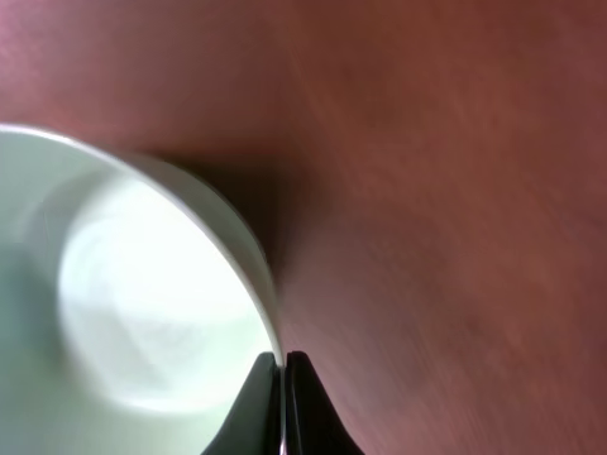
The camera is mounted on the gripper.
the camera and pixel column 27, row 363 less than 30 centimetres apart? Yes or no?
yes
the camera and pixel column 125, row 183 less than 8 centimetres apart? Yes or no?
no
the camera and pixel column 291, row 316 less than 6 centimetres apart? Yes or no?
no
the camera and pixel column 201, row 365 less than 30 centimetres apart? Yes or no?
yes
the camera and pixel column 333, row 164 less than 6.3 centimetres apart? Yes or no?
no
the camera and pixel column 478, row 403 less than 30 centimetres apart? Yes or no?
yes
